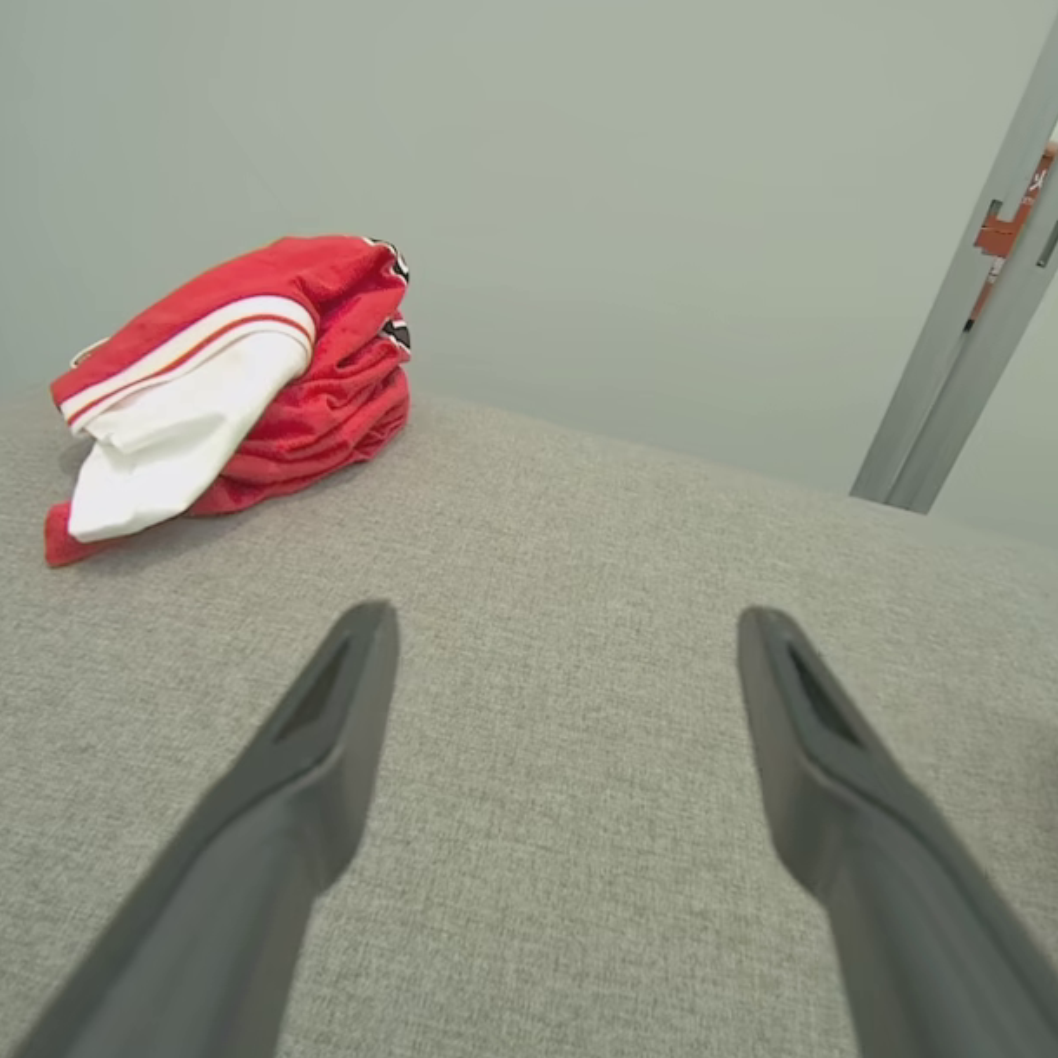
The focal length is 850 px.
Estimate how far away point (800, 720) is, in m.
0.086
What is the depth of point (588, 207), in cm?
68.0
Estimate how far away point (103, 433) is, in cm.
30.8
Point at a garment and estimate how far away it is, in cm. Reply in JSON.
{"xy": [235, 395], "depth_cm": 30.3}
